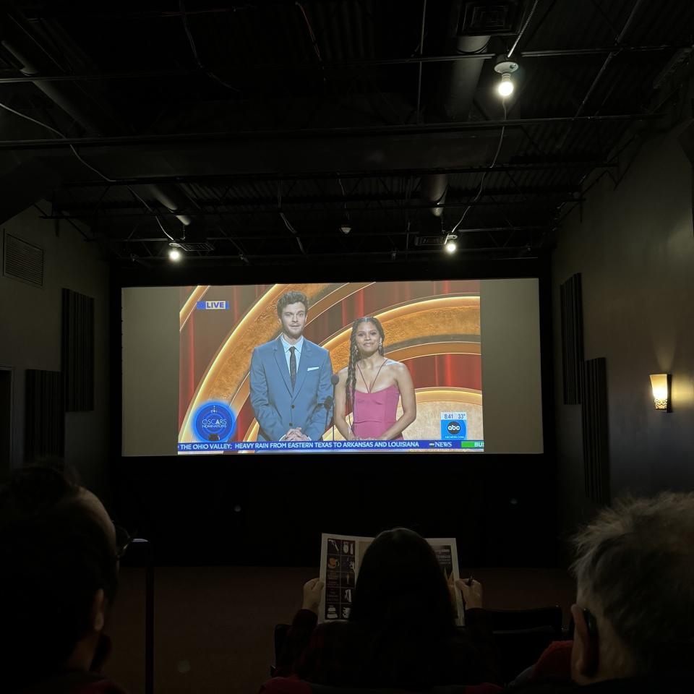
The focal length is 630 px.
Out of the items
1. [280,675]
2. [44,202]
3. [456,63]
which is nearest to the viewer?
[280,675]

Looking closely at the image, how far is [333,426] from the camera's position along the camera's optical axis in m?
7.70

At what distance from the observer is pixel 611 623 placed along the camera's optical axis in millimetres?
851

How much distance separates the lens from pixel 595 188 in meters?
6.36

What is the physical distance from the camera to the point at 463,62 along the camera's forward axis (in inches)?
159

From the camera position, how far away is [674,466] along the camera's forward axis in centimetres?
455

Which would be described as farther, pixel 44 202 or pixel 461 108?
pixel 44 202

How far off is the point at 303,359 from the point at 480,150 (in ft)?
11.9

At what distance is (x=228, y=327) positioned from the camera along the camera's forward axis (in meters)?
7.95

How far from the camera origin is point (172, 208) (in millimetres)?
6797

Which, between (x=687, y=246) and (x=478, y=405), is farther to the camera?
(x=478, y=405)

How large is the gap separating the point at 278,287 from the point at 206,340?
1135mm

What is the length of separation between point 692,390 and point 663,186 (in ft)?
5.06

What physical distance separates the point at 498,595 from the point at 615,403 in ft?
7.74

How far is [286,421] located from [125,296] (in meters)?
2.69

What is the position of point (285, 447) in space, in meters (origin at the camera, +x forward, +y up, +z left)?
(7.72, -1.23, 0.75)

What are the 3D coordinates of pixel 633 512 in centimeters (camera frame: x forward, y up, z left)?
(92, -24, -42)

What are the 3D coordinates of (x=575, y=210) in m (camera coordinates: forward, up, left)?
(7.02, 1.53, -2.55)

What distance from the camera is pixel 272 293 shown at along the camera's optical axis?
7.99 metres

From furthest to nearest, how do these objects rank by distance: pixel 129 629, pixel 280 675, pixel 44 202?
1. pixel 44 202
2. pixel 129 629
3. pixel 280 675

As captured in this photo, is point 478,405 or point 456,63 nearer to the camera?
point 456,63

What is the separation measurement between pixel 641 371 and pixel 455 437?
113 inches

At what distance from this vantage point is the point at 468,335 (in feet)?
25.7
